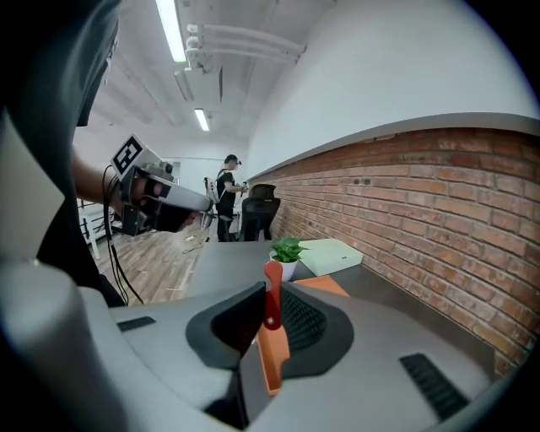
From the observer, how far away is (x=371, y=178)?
1.835ft

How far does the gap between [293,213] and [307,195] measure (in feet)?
1.04

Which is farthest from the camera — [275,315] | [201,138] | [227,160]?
[201,138]

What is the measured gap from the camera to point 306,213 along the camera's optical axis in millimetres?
1156

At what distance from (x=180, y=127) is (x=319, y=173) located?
5183mm

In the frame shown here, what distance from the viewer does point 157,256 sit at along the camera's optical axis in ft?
5.35

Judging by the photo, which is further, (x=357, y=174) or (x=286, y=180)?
(x=286, y=180)

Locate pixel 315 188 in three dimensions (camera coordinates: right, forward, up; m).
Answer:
(0.387, 1.028, 0.255)

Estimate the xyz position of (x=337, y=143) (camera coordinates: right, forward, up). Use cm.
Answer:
(41.9, 66.9, 46.5)

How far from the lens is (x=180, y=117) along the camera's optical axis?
292.2 centimetres

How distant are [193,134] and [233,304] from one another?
5.38 metres

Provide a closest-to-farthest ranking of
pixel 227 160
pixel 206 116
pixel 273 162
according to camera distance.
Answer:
pixel 273 162 < pixel 227 160 < pixel 206 116

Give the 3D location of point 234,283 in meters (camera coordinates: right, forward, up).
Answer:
(-0.129, 0.427, -0.238)

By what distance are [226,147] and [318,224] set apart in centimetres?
446.9

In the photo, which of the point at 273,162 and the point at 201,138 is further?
the point at 201,138

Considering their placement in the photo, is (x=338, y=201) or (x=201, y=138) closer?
(x=338, y=201)

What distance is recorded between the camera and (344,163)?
731mm

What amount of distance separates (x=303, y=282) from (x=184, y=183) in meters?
4.93

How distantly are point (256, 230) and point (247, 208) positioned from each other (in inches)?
12.67

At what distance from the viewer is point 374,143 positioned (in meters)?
0.52

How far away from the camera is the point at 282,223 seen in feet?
5.49

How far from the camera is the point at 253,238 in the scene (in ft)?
4.92

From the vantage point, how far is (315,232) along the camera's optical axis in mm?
1026
